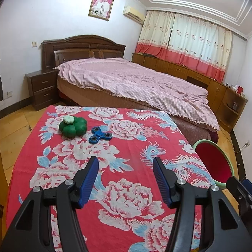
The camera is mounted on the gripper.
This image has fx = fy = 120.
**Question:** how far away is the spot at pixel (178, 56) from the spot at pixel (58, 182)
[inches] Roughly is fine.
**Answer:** 139 inches

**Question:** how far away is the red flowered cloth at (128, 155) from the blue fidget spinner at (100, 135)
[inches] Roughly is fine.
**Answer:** 4 inches

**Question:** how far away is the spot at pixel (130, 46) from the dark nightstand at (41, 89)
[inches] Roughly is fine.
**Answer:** 105 inches

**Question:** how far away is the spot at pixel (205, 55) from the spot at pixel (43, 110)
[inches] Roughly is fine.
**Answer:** 147 inches

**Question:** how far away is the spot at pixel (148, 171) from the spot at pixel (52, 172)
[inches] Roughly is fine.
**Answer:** 9 inches

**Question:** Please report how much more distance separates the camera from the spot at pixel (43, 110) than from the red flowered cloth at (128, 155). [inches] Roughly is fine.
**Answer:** 41 inches

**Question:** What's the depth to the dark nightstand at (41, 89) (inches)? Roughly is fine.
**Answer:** 49 inches

